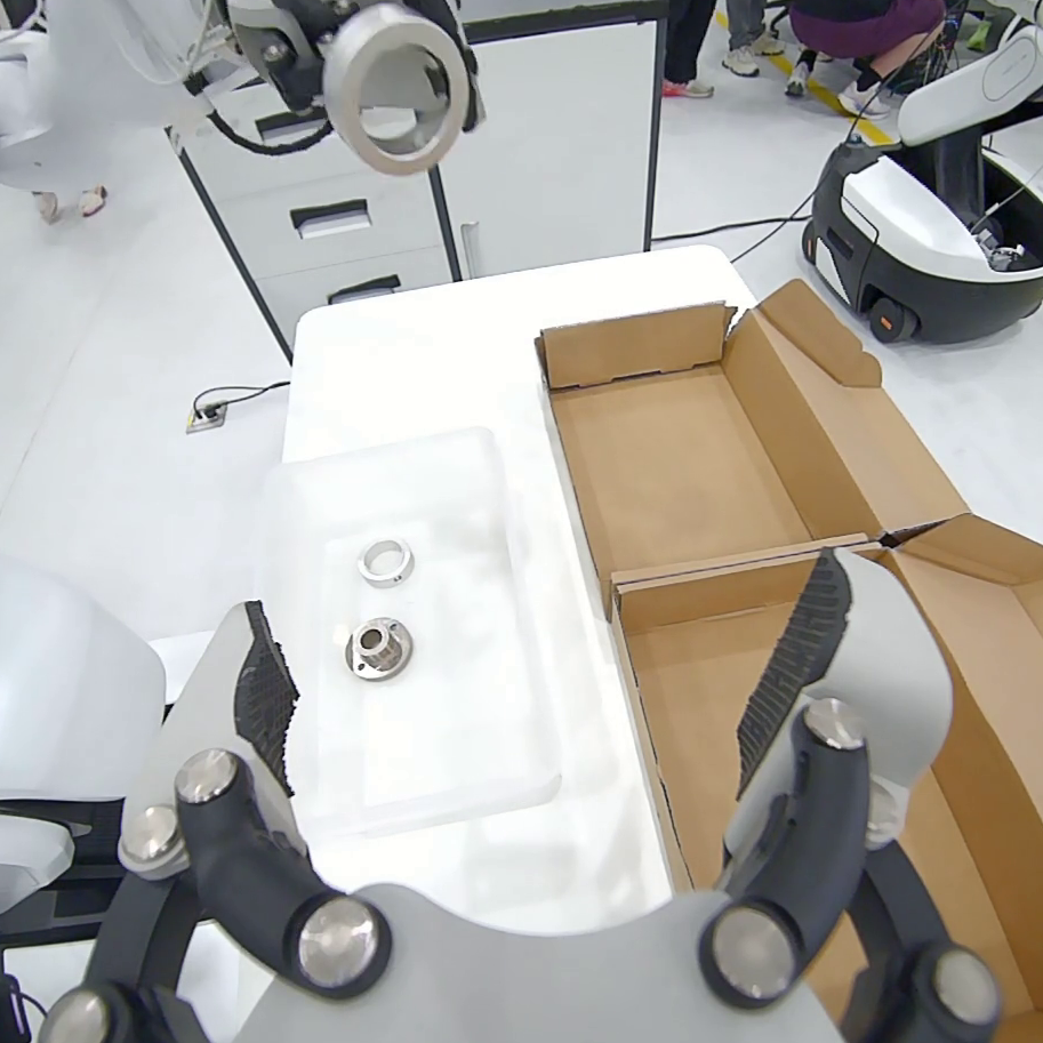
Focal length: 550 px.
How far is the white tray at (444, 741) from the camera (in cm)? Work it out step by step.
Physical span ≈ 31.3 cm
Edges: (365, 450), (435, 823)
Span in the image = √((435 − 365)² + (823 − 450)²) = 380 px
Distance from the camera = focal length × physical span ÷ span in the image = 550 × 31.3 ÷ 380 = 45.3 cm
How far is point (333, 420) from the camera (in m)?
0.63
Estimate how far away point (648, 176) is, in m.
0.92
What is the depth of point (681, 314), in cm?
58.8
